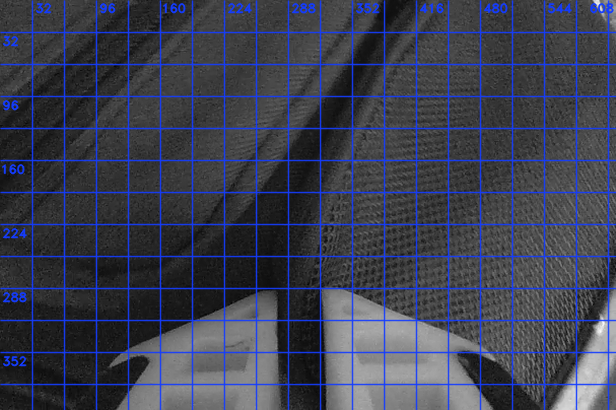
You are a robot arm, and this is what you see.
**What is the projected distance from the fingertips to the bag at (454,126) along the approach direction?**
2.3 in

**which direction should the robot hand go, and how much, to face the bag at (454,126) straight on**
2.1 in to the right, 1.0 in up

